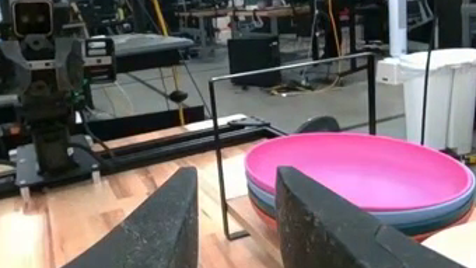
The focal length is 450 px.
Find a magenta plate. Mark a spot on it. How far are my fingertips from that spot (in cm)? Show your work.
Where the fingertips would meet: pixel (242, 182), depth ≈ 10.9 cm
Magenta plate: pixel (387, 173), depth ≈ 45.4 cm
Ahead = object depth - fingertip depth = 45.4 - 10.9 = 34.5 cm
Right of the fingertips ≈ 18.0 cm
Down from the fingertips ≈ 5.0 cm
Total distance = sqrt(ahead^2 + right^2 + down^2) = sqrt(34.5^2 + 18.0^2 + 5.0^2) = 39.2 cm
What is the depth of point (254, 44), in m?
4.508
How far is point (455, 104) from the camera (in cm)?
248.5
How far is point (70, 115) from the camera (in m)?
0.695
